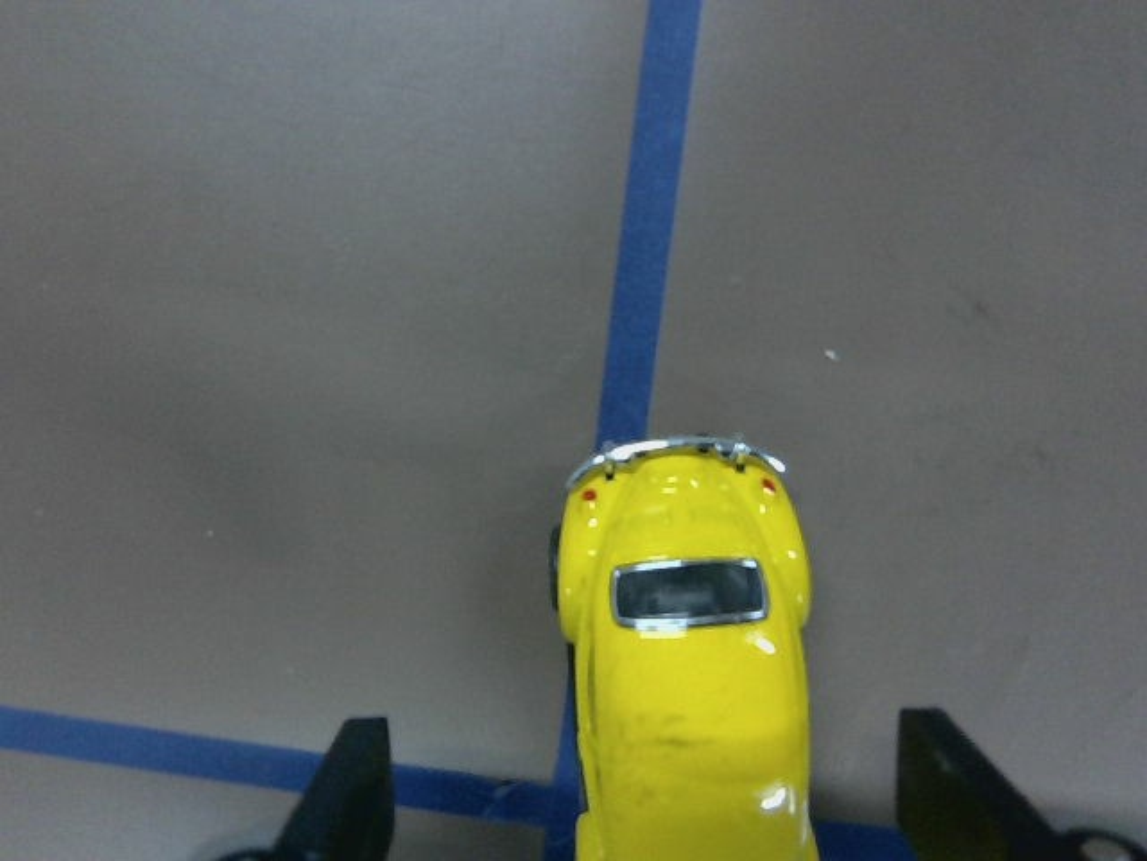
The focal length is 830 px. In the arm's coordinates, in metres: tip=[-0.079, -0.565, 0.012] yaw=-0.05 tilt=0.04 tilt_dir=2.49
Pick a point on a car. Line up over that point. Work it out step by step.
Car: at (678, 560)
Spot straight below the gripper: (638, 730)
Offset right in the picture ≈ 0.006 m
Offset up in the picture ≈ 0.036 m
Picture right, in the arm's axes = (cos(yaw), sin(yaw)) = (cos(-0.05), sin(-0.05)) = (0.999, -0.050)
Picture up, in the arm's axes = (-sin(yaw), cos(yaw)) = (0.050, 0.999)
Move = offset right * picture right + offset up * picture up = 0.006 * (0.999, -0.050) + 0.036 * (0.050, 0.999) = (0.008, 0.036) m
Target = tip + move = (-0.079, -0.565) + (0.008, 0.036) = (-0.071, -0.529) m
Length of the move = sqrt(0.008^2 + 0.036^2) = 0.037 m
Lined up already (within 0.02 m)? 0.037 >= 0.02, so no
